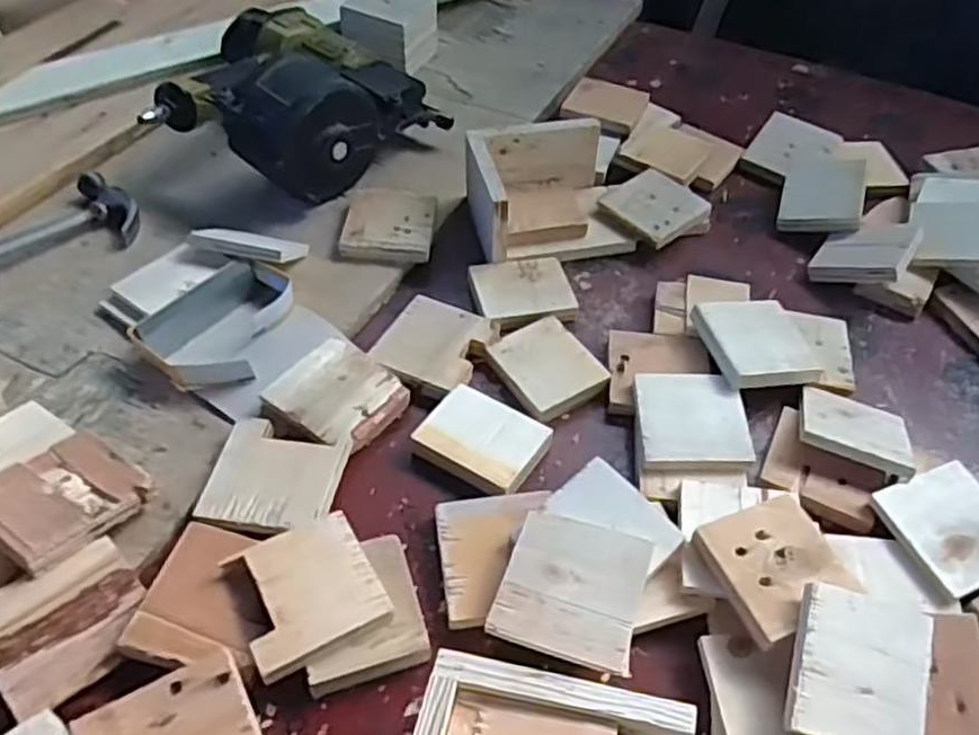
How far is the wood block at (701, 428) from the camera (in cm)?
63.3
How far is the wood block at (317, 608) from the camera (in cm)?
50.2
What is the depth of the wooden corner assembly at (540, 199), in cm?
78.3
